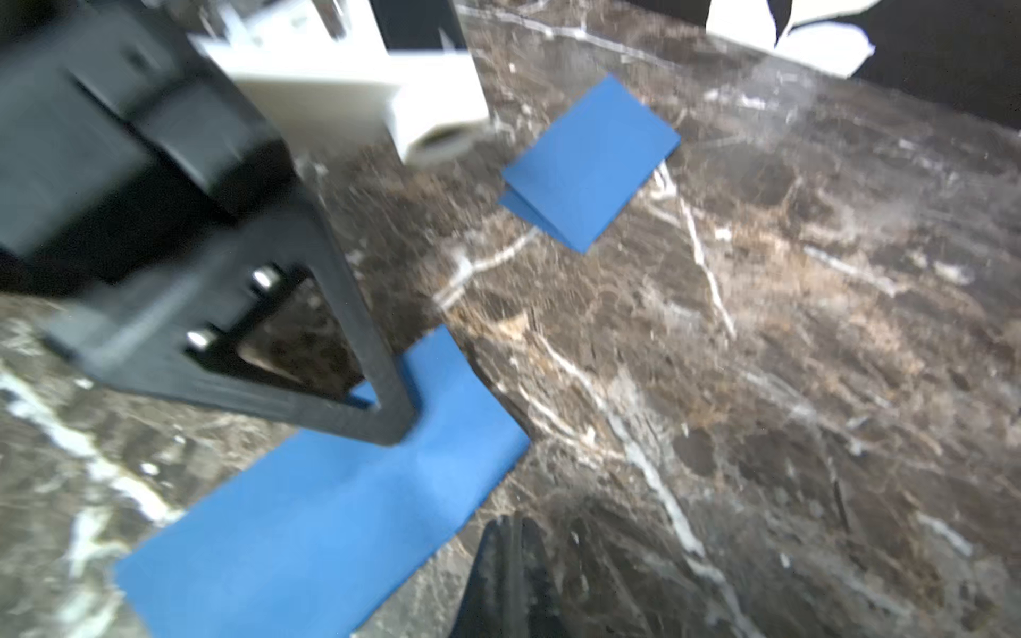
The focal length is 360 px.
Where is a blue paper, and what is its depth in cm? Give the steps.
Position in the image: (295, 548)
Endpoints: (276, 449), (385, 598)
Size in the image = sqrt((385 - 276)^2 + (598 - 449)^2) = 185 px
Real size: about 5.9 cm
Depth = focal length * real size / size in the image = 360 * 5.9 / 185 = 11.5 cm
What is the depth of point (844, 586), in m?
0.116
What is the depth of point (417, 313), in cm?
16.9
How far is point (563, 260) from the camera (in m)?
0.186
